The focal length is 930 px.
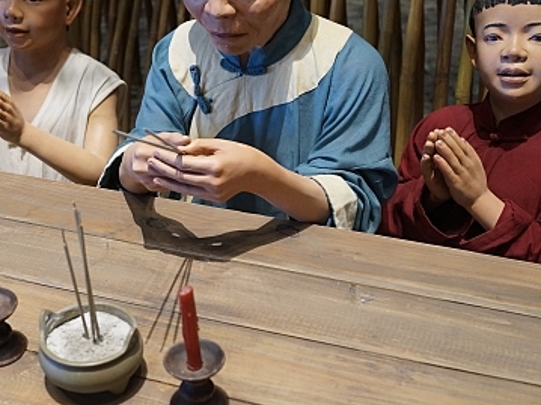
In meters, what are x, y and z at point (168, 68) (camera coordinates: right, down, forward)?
(-0.22, -0.29, 1.98)

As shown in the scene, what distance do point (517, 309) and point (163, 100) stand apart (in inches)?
33.1

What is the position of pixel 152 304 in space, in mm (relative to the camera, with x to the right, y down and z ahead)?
(-202, 177, 1602)

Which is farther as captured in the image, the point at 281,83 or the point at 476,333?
the point at 281,83

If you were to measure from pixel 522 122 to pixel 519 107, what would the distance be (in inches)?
1.3

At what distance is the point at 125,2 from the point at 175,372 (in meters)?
2.23

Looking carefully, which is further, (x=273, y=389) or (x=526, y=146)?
(x=526, y=146)

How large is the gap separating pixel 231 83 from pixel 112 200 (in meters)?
0.34

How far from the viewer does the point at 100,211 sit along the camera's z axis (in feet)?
6.11

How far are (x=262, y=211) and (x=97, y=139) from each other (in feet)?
1.57

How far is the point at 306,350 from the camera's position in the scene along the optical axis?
59.5 inches

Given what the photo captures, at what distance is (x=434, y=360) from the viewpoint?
4.89 ft

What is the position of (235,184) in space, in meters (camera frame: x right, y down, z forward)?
(-0.06, -0.03, 1.65)

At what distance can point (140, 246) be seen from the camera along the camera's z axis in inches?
69.2

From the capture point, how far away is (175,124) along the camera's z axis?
1990mm

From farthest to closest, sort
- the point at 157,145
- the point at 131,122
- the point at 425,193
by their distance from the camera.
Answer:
1. the point at 131,122
2. the point at 425,193
3. the point at 157,145

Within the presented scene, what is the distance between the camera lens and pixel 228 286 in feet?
5.41

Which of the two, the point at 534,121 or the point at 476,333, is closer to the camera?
the point at 476,333

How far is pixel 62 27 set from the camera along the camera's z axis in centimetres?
224

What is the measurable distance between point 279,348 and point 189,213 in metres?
0.44

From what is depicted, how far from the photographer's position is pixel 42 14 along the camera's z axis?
7.03 feet

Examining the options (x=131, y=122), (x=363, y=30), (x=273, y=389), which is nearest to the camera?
(x=273, y=389)

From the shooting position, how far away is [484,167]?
2.00 meters
